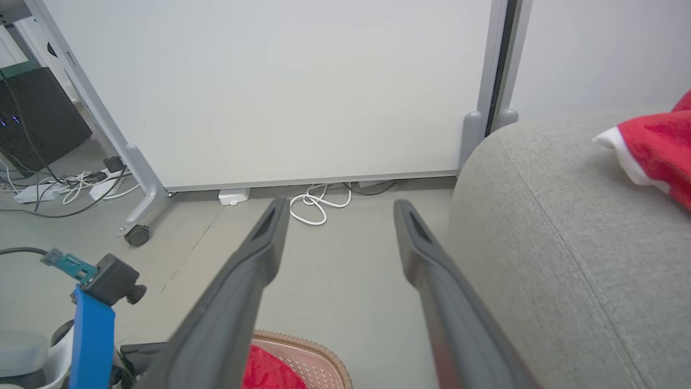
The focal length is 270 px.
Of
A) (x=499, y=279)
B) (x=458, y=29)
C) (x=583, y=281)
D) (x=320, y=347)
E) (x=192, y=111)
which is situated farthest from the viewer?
(x=192, y=111)

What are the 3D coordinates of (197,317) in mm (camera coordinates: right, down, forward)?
(-34, 29, 60)

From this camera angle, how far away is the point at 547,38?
0.494 metres

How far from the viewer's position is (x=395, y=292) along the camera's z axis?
0.542m

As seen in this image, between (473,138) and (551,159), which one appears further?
(473,138)

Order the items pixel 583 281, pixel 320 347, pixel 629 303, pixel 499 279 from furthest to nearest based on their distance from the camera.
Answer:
pixel 320 347 → pixel 499 279 → pixel 583 281 → pixel 629 303

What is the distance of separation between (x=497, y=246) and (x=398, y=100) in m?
0.443

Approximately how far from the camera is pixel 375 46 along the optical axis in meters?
0.540

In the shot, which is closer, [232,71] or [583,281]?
[583,281]

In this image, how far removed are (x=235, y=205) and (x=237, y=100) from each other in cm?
35.2

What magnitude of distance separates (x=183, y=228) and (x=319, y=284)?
0.495m

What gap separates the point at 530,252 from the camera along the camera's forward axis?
21.1cm

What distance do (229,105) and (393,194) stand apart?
1.665 ft

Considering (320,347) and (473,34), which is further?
(473,34)

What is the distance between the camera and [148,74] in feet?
2.039

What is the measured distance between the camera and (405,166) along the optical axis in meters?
0.718

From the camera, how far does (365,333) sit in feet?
1.597

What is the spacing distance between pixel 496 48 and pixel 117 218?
3.996 ft

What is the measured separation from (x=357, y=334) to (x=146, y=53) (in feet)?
2.518

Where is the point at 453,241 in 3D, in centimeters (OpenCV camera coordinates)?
(16.8, 7.4, 40.1)

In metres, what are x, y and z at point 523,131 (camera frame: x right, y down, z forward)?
(0.219, -0.076, 0.315)

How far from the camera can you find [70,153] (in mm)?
1537

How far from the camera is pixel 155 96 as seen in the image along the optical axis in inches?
25.94
